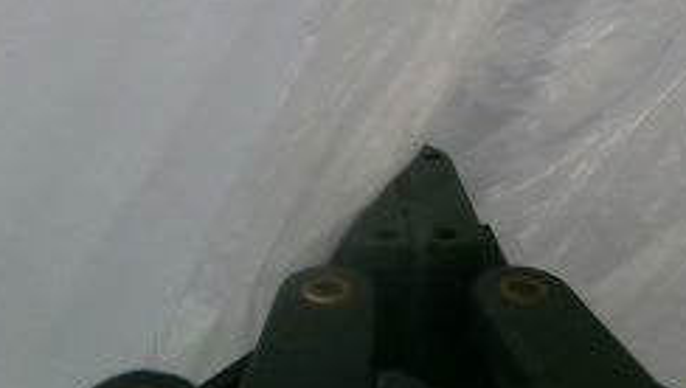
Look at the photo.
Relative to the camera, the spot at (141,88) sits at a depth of 5.1 inches.
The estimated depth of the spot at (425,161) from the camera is 4.2 inches.
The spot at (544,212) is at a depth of 5.1 inches.
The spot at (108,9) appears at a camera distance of 5.2 inches.
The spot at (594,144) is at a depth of 5.1 inches.
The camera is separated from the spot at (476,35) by 4.8 inches.
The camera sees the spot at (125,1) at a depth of 5.2 inches.
